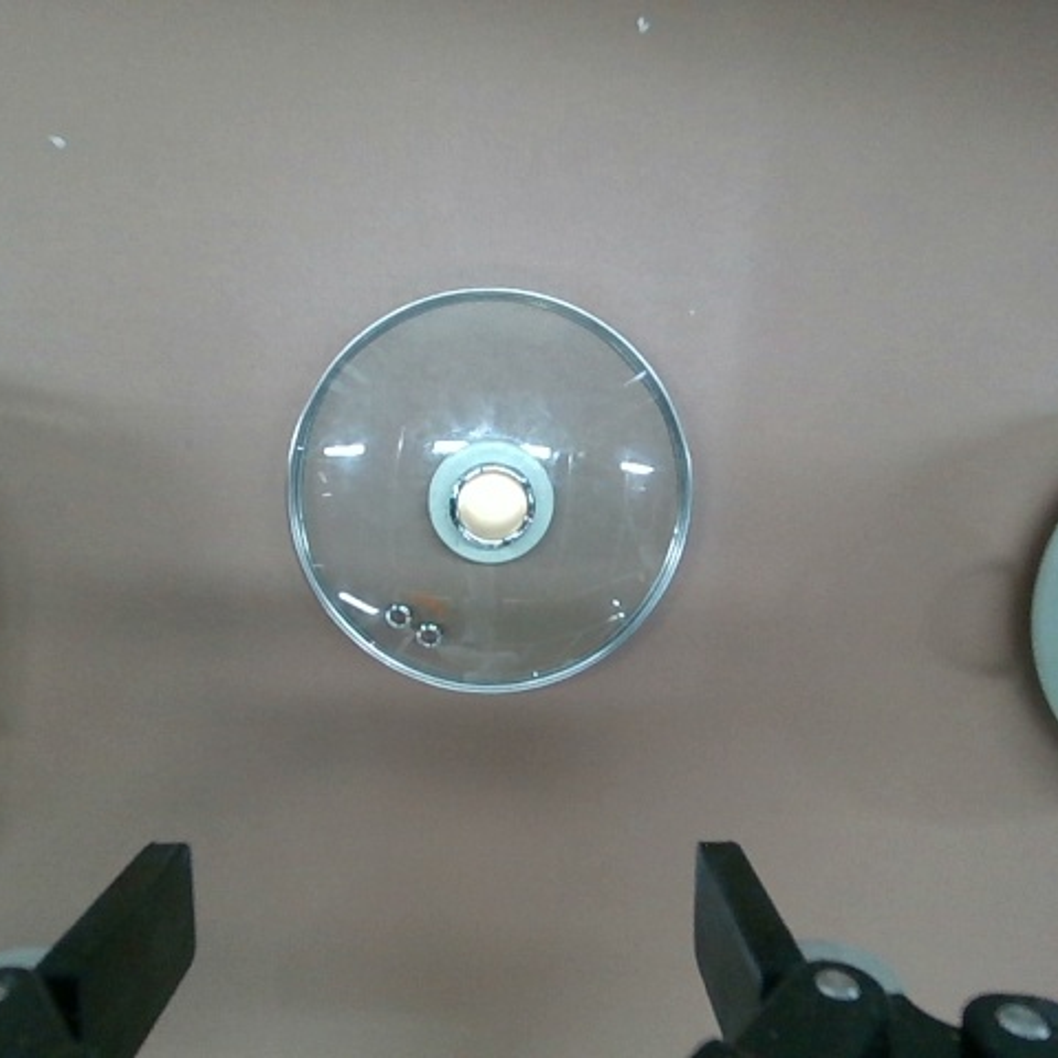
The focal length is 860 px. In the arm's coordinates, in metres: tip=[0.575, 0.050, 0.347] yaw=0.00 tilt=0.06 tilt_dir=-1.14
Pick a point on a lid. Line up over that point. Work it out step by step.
Lid: pixel (490, 457)
Going straight down, the gripper lands at: (468, 558)
Offset right in the picture ≈ 0.014 m
Offset up in the picture ≈ 0.061 m
Picture right, in the arm's axes = (cos(yaw), sin(yaw)) = (cos(0.00), sin(0.00)) = (1.000, 0.000)
Picture up, in the arm's axes = (-sin(yaw), cos(yaw)) = (0.000, 1.000)
Move = offset right · picture right + offset up · picture up = 0.014 · (1.000, 0.000) + 0.061 · (0.000, 1.000) = (0.014, 0.061) m
New position = tip + move = (0.575, 0.050) + (0.014, 0.061) = (0.589, 0.111) m
Distance to move = √(0.014² + 0.061²) = 0.063 m
Lined up before moving (within 0.02 m)? 0.063 ≥ 0.02, so no
